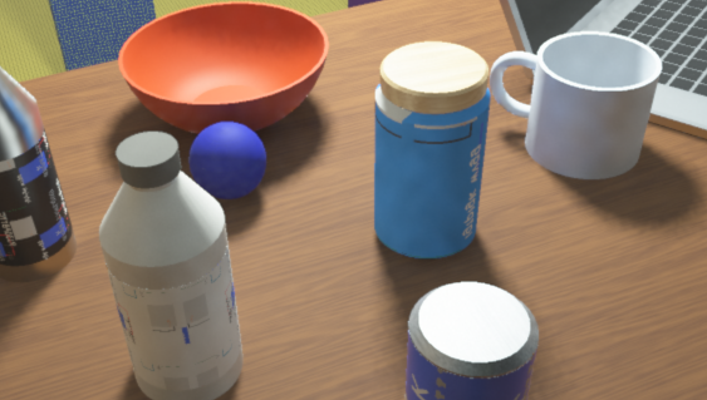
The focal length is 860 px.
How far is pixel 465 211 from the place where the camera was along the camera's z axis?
1.845 ft

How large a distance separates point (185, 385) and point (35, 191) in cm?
16.5

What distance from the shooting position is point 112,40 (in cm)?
244.6

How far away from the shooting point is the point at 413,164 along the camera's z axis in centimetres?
53.2

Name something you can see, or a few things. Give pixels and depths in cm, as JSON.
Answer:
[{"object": "jar", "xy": [430, 148], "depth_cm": 52.2}, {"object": "bowl", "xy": [225, 64], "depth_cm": 77.1}, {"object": "laptop", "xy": [696, 19], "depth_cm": 82.5}]

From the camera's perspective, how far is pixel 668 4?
84.8cm

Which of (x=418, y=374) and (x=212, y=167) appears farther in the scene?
(x=212, y=167)

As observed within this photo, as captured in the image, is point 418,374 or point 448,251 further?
point 448,251

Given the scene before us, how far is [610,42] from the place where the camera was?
671 mm

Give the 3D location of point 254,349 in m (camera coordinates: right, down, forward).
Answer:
(-0.061, 0.092, 0.522)

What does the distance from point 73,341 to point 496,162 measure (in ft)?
1.120

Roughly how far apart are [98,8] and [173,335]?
2111mm

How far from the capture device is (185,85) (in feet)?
2.466

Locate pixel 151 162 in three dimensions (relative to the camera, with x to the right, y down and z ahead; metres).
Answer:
(-0.096, -0.018, 0.405)

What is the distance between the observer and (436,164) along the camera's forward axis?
0.529 metres

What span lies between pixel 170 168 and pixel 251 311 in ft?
0.535

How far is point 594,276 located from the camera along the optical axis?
571mm
